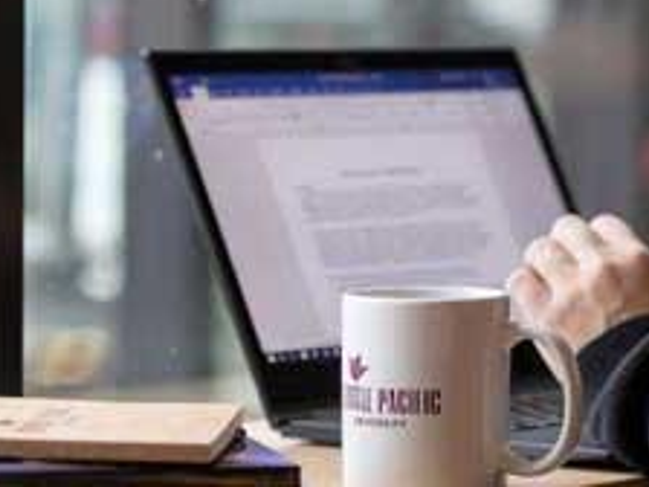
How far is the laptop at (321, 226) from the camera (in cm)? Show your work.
Opposite edges: (194, 199), (572, 199)
True size ~ 22.4 cm
Size in the image = 572 - 194 = 378 px
Focal length ~ 4660 px
Distance = focal length * true size / size in the image = 4660 * 22.4 / 378 = 276.1 cm
